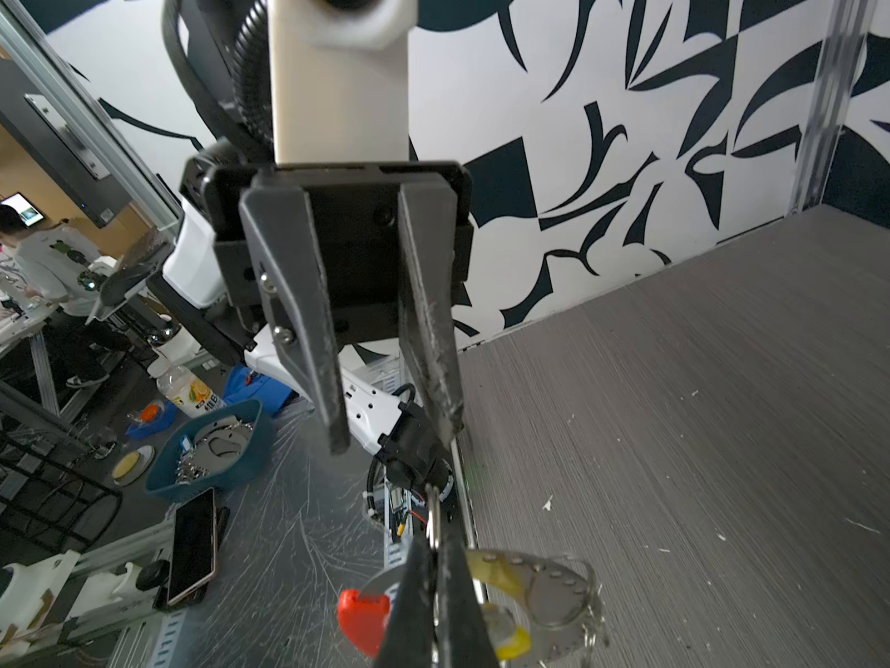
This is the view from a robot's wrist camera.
> Which is the shorter object by length in real life, the phone or the blue bin at (x=160, y=485)?
phone
> Which direction in the image, down or up, should the bottle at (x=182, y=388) be moved toward the phone?
down
> From the blue bin at (x=160, y=485), in which camera directions and by how much does the bottle at (x=182, y=388) lie? Left/right, up/down, forward/back please. Measure in cm.
right 1.2, up 17.1, forward 4.7
